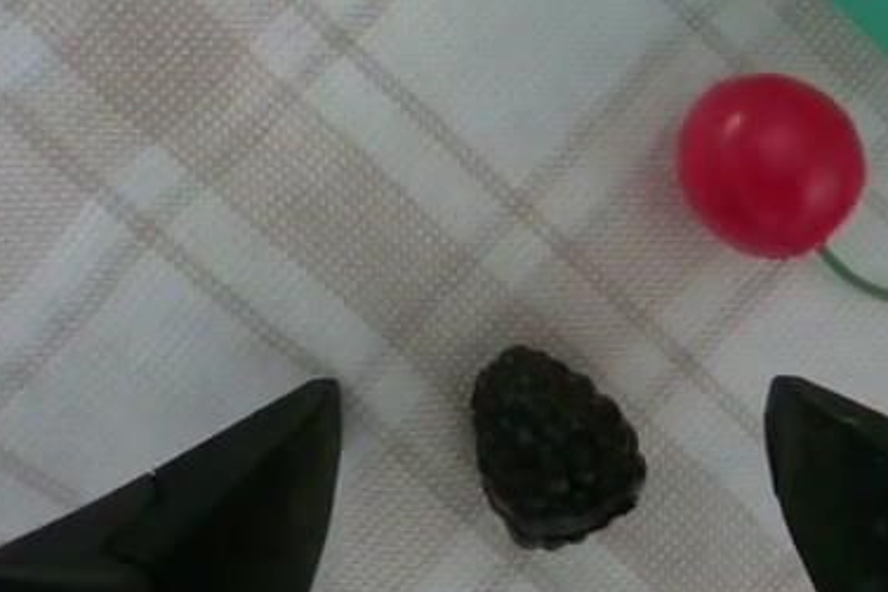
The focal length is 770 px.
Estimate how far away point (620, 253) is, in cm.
11.7
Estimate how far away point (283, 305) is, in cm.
11.2
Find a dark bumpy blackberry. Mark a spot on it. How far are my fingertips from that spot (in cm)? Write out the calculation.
Where the fingertips would meet: at (534, 413), depth ≈ 11.0 cm
Dark bumpy blackberry: at (559, 446), depth ≈ 10.0 cm
Ahead = object depth − fingertip depth = 10.0 − 11.0 = -1.0 cm
Right of the fingertips ≈ 0.2 cm
Down from the fingertips ≈ 0.3 cm
Total distance = √(ahead² + right² + down²) = √((-1.0)² + 0.2² + 0.3²) = 1.1 cm
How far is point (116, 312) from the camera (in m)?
0.109
